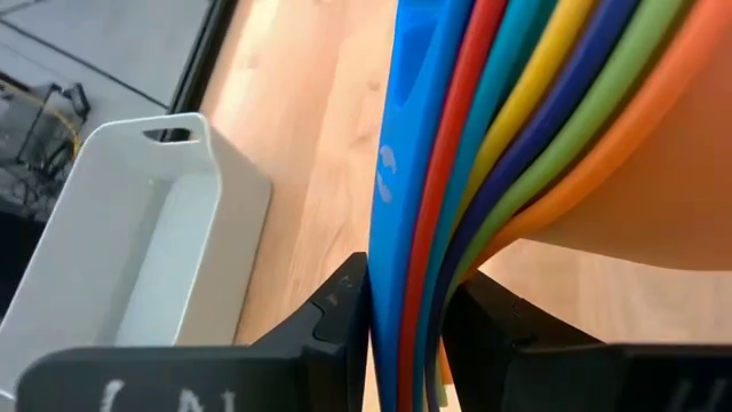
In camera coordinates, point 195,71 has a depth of 381 millimeters.
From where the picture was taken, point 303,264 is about 269 millimeters away.
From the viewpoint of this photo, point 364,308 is 77 millimeters away.
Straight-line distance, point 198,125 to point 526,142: 244 millimeters.
